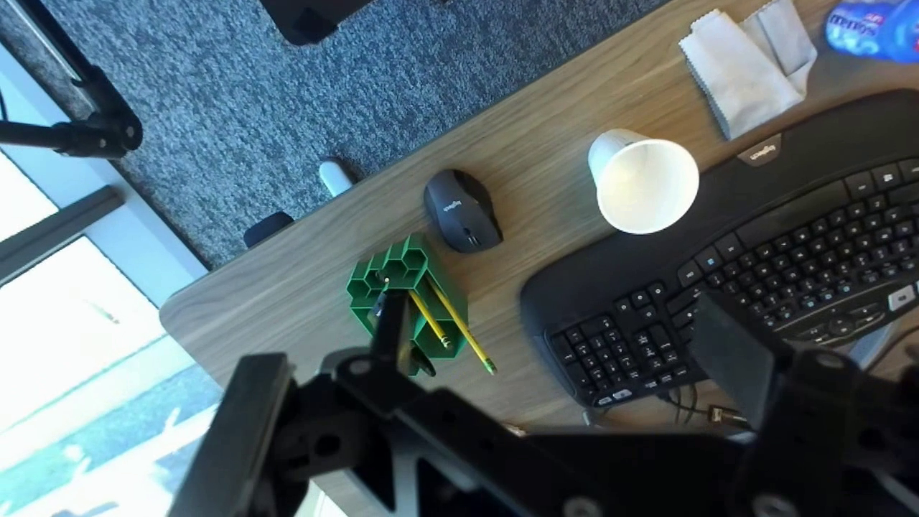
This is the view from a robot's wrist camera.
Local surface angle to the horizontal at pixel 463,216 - 5°
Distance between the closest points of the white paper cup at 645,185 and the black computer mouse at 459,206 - 103 mm
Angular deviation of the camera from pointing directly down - 25°
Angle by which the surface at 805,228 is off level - 4°
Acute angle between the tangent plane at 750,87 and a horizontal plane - 9°
